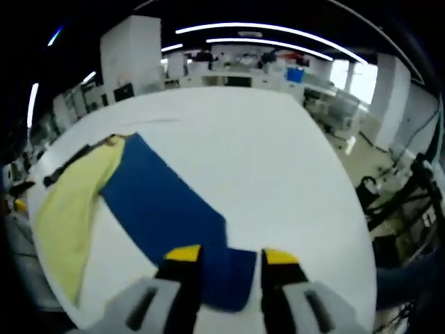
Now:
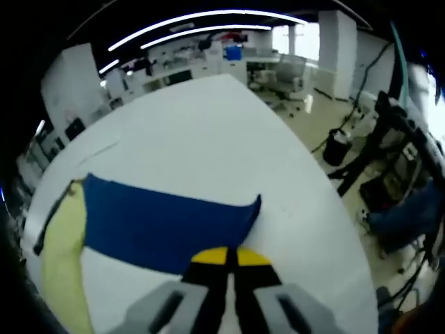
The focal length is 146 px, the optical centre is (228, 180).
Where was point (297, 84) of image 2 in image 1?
[345, 123]
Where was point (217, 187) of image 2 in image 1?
[279, 190]
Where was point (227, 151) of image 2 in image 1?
[290, 163]
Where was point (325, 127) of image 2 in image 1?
[360, 173]
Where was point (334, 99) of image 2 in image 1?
[374, 148]
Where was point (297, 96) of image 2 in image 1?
[341, 134]
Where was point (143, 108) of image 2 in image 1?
[206, 98]
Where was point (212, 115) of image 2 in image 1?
[277, 127]
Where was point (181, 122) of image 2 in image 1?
[248, 124]
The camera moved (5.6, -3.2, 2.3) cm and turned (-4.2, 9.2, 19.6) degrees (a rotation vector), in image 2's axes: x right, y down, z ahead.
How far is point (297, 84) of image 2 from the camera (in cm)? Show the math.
Match in image 1: (345, 123)
Lens distortion: too large to triangulate
Depth ≈ 141.2 cm
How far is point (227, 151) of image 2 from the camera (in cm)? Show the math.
Match in image 1: (290, 163)
Lens distortion: too large to triangulate
Depth ≈ 24.6 cm
